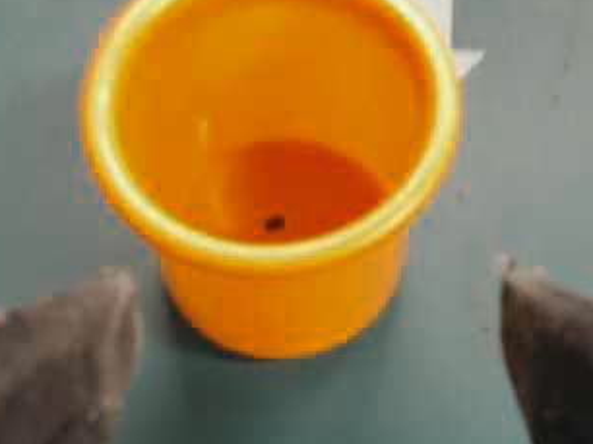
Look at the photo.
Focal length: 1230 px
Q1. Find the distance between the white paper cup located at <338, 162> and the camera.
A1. No white paper cup in view, so I can't say.

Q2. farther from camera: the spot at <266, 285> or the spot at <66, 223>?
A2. It's the spot at <66, 223>.

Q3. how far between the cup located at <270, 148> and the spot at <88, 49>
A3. 5.1 centimeters or so.

